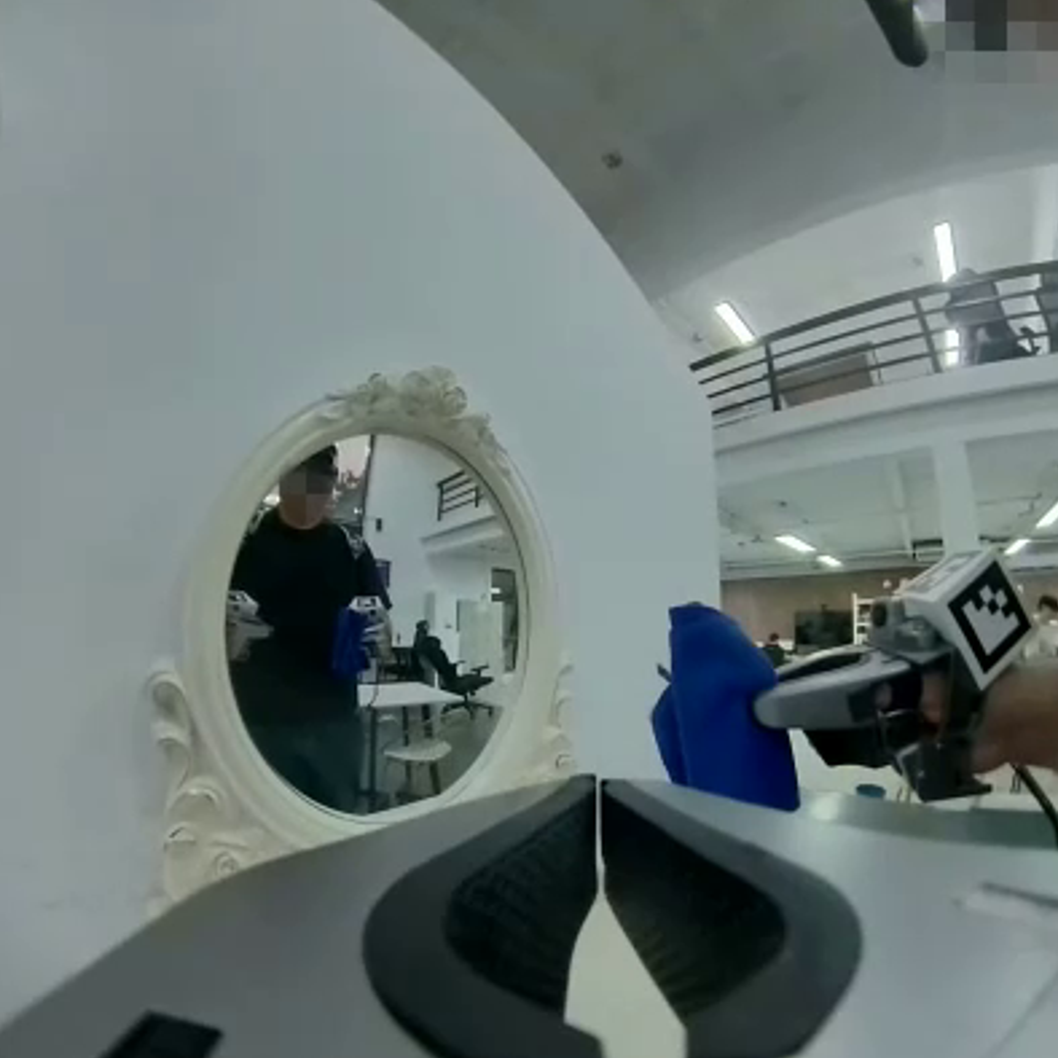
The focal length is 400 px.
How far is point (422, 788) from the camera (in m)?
0.58
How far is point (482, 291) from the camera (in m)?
0.67
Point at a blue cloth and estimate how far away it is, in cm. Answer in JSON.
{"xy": [723, 710], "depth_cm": 24.4}
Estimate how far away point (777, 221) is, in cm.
278.9
